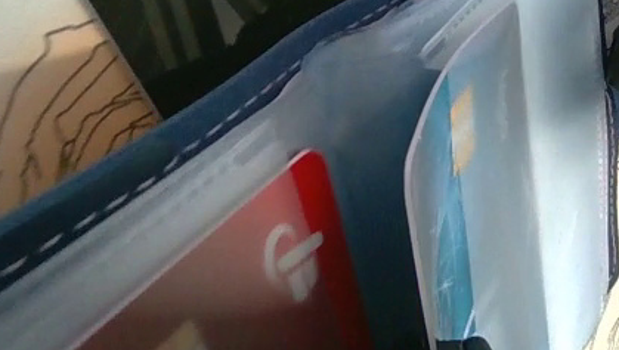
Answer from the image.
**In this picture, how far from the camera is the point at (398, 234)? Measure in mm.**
96 millimetres

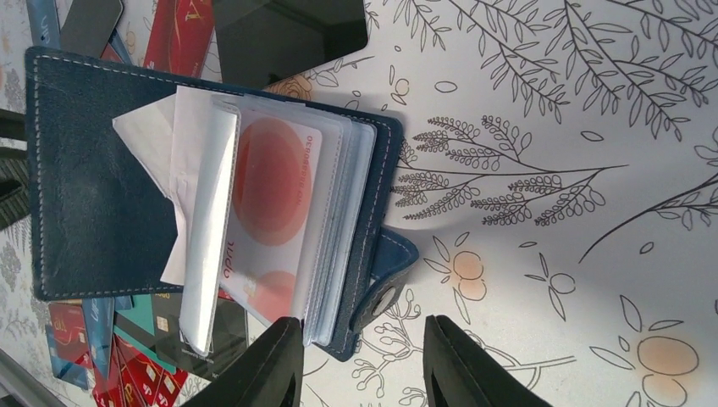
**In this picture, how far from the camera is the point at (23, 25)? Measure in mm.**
315 millimetres

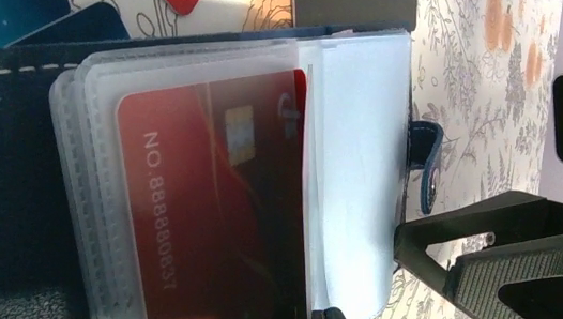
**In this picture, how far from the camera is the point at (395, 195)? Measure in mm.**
171 millimetres

